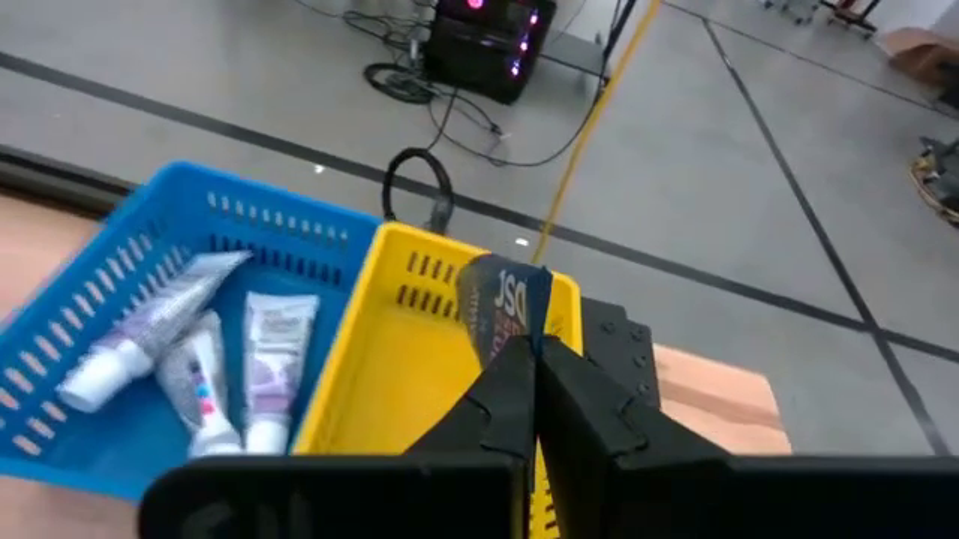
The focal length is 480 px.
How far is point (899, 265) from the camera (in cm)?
251.4
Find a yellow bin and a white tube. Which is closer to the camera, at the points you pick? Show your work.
Yellow bin: at (400, 372), depth ~ 27.2 cm
White tube: at (117, 361), depth ~ 20.0 cm
Compare the depths: 20.0 < 27.2
Closer: white tube
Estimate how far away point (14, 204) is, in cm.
26.7
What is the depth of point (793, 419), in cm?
158.7
